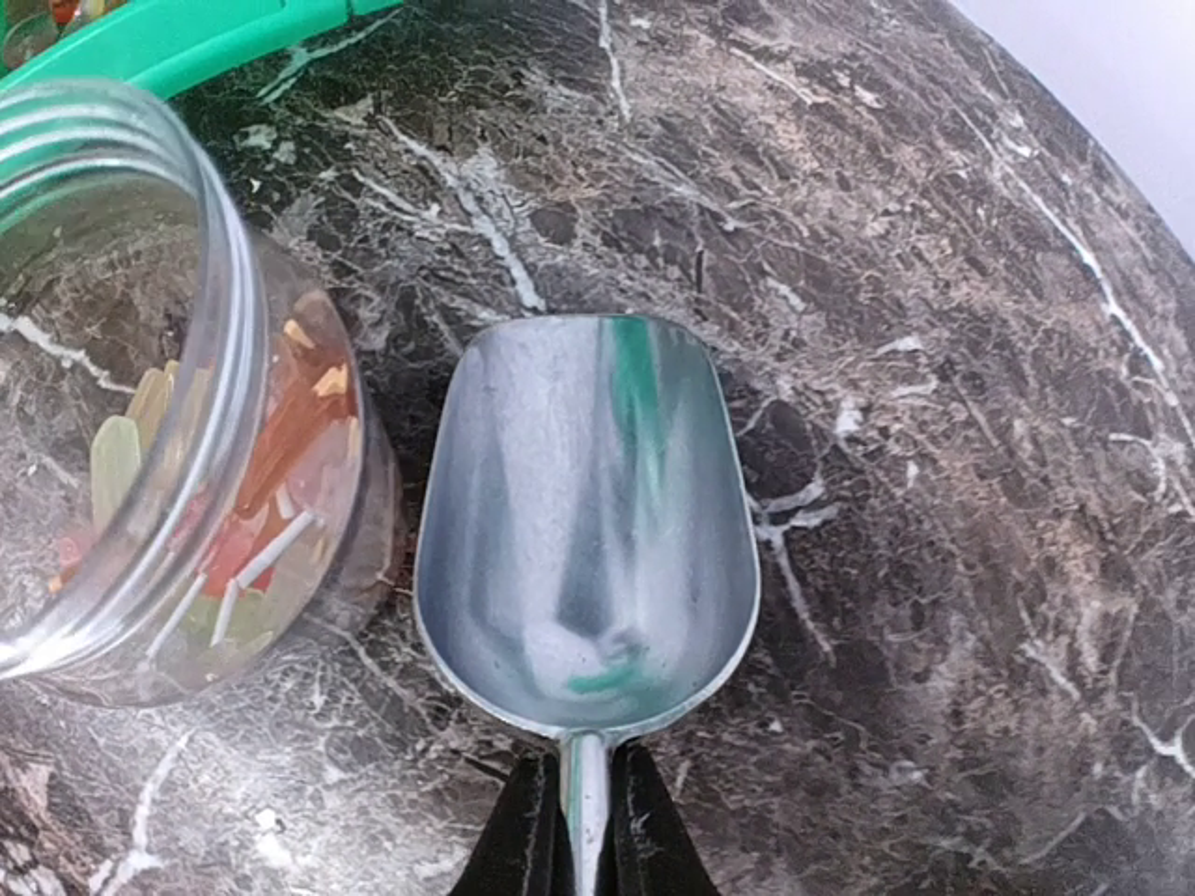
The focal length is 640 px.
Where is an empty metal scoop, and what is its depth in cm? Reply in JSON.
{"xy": [589, 503], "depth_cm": 12.5}
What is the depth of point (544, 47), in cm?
21.6
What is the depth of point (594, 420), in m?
0.137
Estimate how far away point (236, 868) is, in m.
0.133
